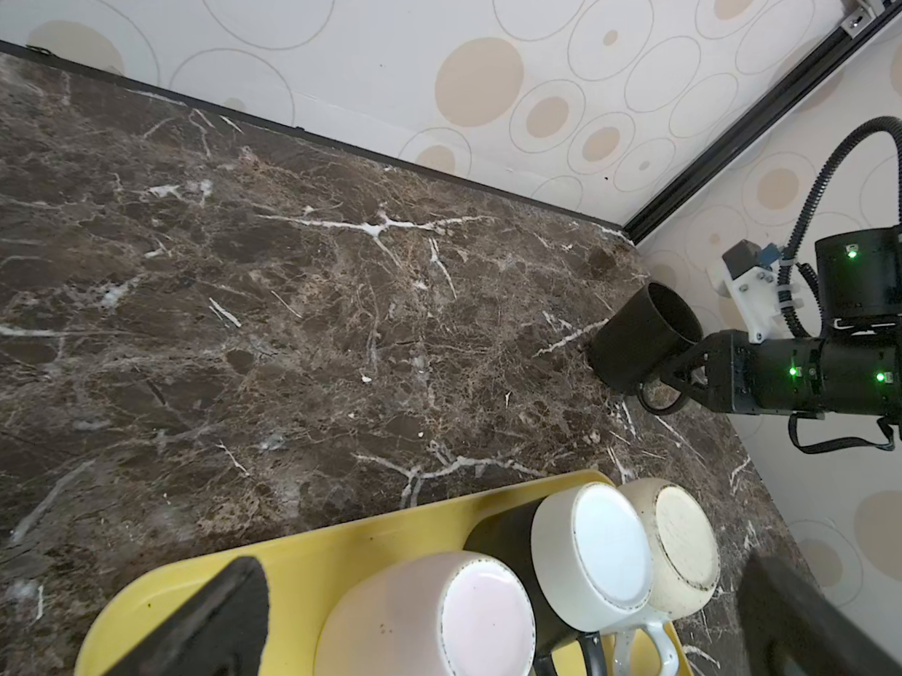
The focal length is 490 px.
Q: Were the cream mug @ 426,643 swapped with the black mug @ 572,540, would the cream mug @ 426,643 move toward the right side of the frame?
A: yes
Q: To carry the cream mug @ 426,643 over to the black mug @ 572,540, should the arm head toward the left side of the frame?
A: no
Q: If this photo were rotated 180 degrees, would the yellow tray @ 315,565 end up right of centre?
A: yes
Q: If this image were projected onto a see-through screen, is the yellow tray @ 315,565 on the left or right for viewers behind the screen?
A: right
